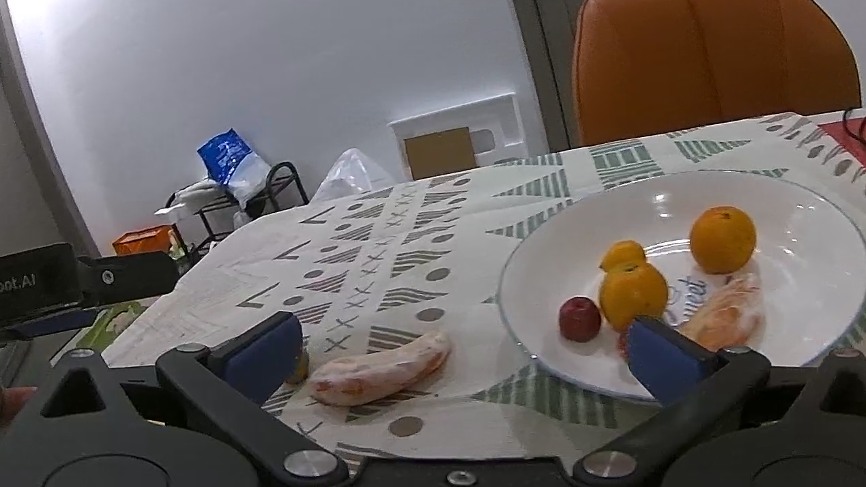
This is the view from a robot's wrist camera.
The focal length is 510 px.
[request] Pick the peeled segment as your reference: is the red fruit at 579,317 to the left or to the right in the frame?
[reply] left
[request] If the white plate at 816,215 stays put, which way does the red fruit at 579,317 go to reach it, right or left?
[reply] right
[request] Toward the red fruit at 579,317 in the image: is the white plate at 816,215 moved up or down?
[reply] down
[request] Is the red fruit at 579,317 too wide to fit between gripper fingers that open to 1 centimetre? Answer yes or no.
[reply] yes
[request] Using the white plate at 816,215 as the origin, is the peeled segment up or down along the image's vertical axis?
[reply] down
